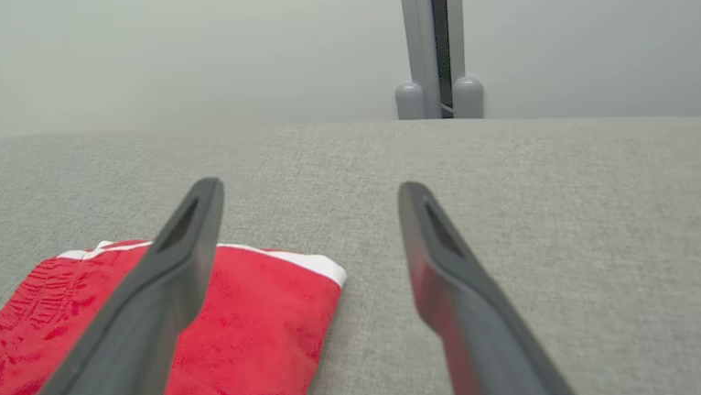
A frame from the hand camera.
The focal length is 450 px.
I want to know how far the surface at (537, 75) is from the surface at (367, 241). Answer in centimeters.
~44 cm
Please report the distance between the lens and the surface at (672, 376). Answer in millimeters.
The depth is 170 mm.
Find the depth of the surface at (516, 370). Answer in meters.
Depth: 0.07 m.
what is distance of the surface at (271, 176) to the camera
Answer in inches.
12 in, roughly.
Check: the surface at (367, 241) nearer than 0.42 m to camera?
yes
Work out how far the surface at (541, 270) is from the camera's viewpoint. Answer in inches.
8 in.
